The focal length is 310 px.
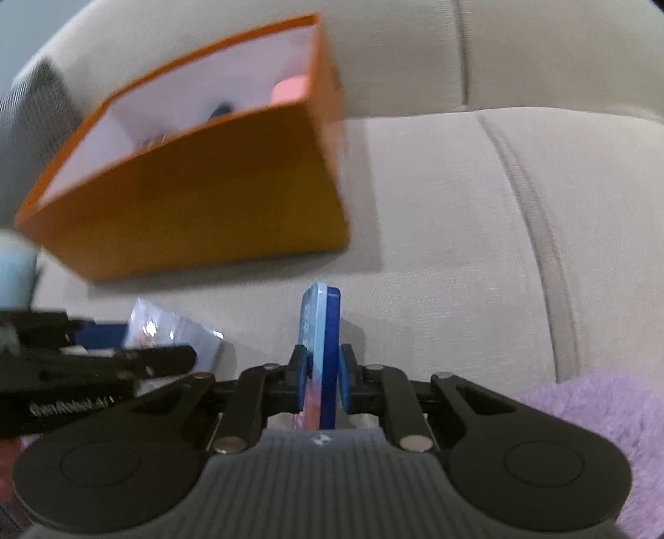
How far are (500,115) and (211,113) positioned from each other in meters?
0.32

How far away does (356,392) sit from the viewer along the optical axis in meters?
0.09

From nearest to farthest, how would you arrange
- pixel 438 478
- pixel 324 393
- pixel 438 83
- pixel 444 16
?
pixel 438 478 → pixel 324 393 → pixel 444 16 → pixel 438 83

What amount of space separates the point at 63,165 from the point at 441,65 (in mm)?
419

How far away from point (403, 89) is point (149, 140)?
1.032 feet

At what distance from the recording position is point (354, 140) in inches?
11.35

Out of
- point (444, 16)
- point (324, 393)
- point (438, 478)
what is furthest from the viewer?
point (444, 16)

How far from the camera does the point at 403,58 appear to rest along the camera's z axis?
0.903 feet

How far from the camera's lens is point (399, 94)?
1.008 feet

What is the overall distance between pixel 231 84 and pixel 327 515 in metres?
0.36

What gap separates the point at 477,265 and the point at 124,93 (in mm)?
416

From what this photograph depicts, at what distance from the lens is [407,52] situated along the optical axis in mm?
269

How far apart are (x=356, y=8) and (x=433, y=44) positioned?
87 millimetres

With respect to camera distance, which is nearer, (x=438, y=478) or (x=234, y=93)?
(x=438, y=478)

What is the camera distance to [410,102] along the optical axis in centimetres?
31.3

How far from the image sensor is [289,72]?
0.908 feet

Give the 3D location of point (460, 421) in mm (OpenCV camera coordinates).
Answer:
(29, 34, 62)

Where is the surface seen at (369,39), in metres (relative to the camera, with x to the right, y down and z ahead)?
(0.041, -0.237, 0.263)

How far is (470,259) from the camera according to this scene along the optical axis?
0.675 ft

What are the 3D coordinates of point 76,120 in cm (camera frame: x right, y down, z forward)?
(-35.1, -21.2, 29.7)

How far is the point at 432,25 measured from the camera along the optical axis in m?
0.24

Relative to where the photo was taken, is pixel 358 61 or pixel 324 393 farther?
pixel 358 61

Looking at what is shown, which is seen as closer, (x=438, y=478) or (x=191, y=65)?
(x=438, y=478)
